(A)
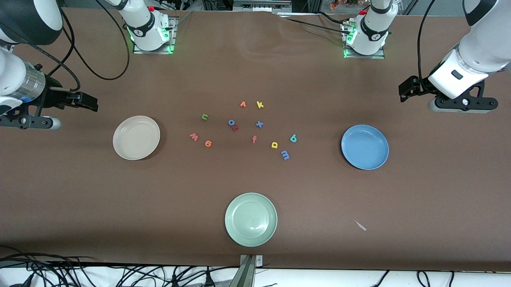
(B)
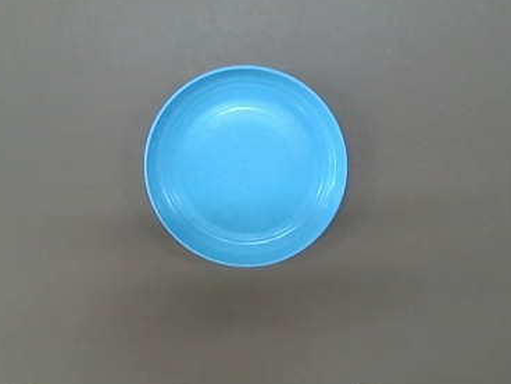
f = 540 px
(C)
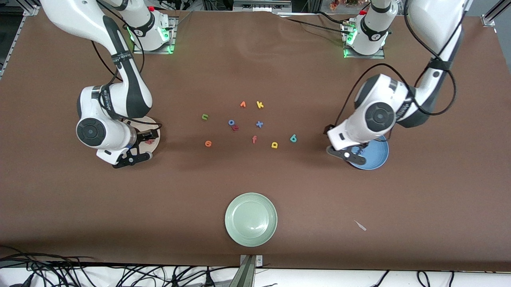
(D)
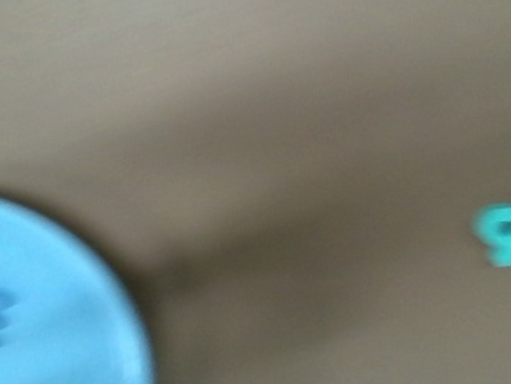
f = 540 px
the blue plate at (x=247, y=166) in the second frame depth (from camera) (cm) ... 54.1
